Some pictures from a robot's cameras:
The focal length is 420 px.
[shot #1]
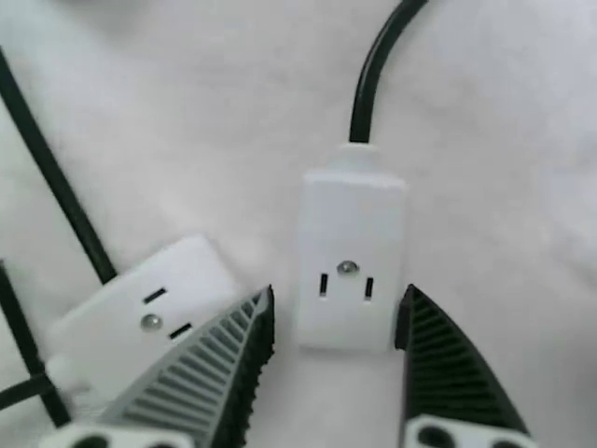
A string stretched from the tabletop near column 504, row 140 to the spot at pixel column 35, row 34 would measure 14.5 cm.
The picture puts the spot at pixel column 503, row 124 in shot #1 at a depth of 12.1 cm.
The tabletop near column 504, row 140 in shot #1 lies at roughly 12.2 cm from the camera.
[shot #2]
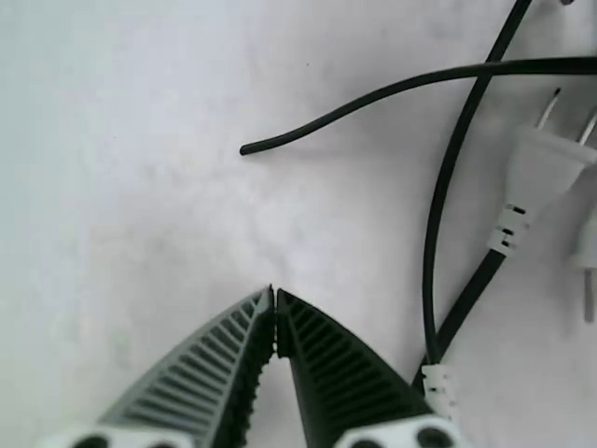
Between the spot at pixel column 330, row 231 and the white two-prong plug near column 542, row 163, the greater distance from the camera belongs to the spot at pixel column 330, row 231.
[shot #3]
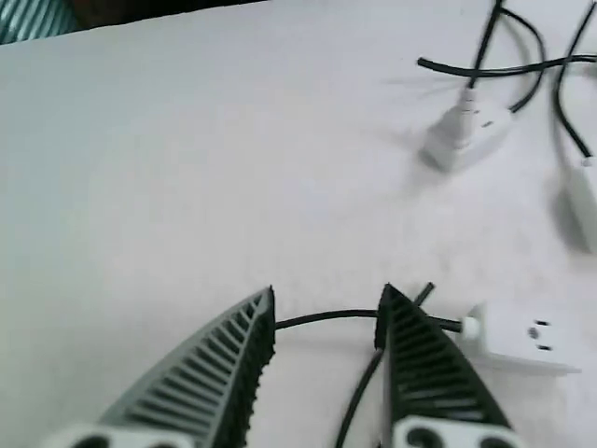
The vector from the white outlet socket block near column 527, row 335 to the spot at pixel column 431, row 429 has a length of 16.9 cm.
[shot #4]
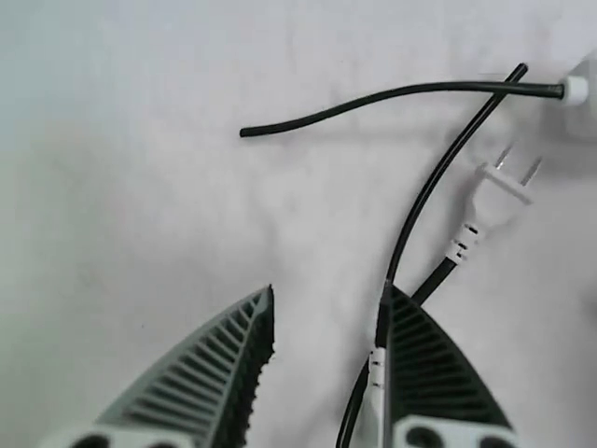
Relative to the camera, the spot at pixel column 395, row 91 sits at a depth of 18.3 cm.
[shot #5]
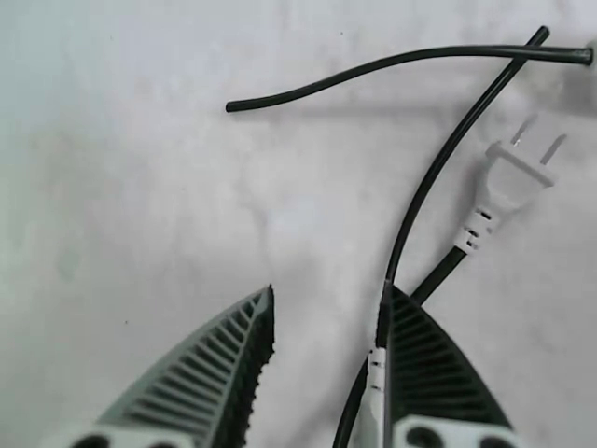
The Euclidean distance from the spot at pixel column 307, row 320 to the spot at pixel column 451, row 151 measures 8.2 cm.
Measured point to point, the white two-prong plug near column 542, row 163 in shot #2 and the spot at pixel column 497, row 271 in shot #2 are 3.7 cm apart.
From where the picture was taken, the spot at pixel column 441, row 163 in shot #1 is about 12.6 cm away.
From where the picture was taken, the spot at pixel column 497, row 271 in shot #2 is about 13.9 cm away.
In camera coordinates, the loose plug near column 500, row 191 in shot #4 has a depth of 17.0 cm.
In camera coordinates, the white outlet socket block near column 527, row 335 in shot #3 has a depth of 21.5 cm.
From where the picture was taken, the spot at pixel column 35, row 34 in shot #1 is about 13.0 cm away.
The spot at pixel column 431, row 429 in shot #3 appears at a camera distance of 7.5 cm.
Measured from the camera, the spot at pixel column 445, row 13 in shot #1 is 11.5 cm away.
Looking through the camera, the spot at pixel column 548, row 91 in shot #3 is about 31.1 cm away.
